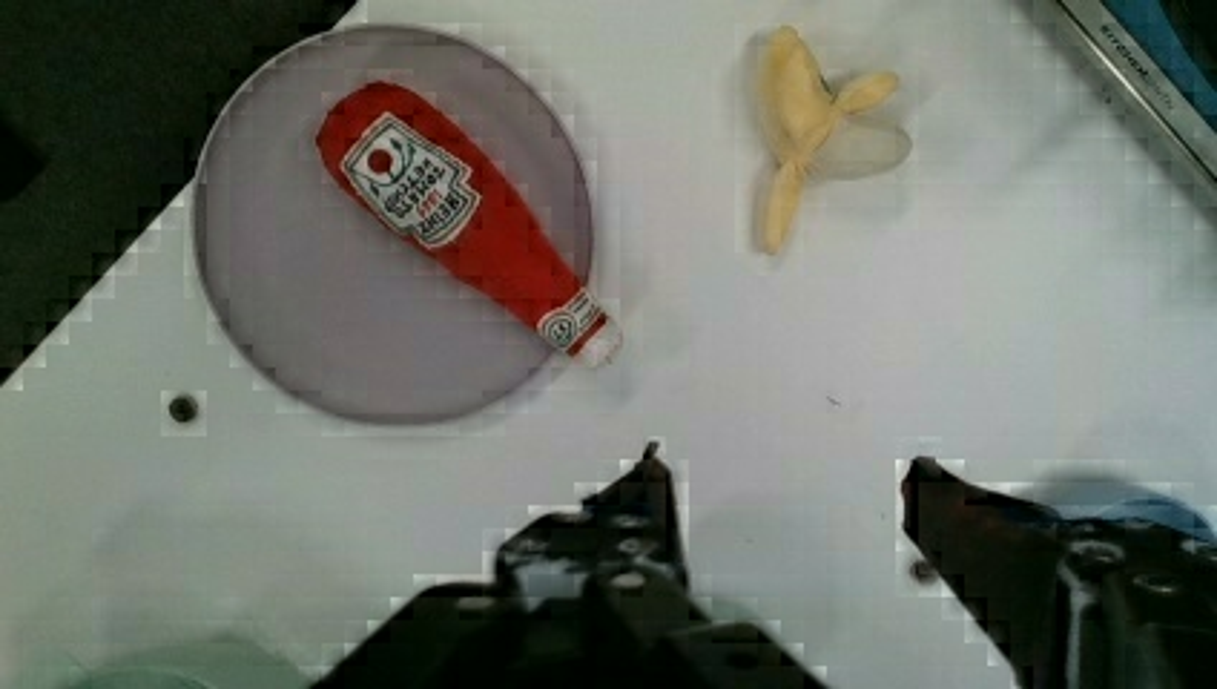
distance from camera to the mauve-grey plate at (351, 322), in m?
0.541
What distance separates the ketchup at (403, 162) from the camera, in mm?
507
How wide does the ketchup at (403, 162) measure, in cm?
6.0
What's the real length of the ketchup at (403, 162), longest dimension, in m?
0.212
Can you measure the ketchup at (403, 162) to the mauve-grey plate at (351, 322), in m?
0.105
